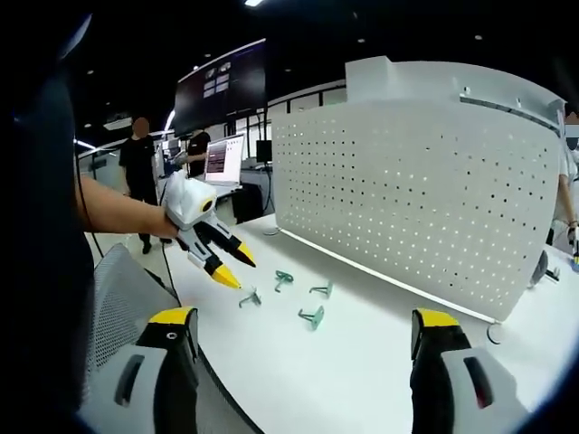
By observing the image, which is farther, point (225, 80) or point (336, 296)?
point (225, 80)

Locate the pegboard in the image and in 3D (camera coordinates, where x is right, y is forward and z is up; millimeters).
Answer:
(407,190), at (193, 302, 57)

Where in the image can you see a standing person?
(140, 163)

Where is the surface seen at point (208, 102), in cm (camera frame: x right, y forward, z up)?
(-41.4, 67.1, 54.2)

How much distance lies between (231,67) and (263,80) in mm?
204

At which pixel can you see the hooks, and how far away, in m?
(312, 316), 0.302 m

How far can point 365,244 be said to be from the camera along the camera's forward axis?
1.337ft

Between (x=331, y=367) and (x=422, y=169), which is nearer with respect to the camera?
(x=331, y=367)

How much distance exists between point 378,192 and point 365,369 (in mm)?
312

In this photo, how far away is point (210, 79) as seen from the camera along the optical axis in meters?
0.624

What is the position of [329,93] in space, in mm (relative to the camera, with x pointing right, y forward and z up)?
(641, 3402, 2756)

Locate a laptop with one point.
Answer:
[222,158]

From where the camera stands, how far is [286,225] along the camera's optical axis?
61.5 cm

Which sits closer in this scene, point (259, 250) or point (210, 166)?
point (259, 250)

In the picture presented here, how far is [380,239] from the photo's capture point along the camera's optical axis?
1.225 feet

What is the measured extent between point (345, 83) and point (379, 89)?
126.7 cm

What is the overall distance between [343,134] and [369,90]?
2727 millimetres

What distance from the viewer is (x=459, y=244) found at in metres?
0.245

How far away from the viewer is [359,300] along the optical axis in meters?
0.335

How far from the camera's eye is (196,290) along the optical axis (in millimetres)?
356

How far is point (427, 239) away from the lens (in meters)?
0.294
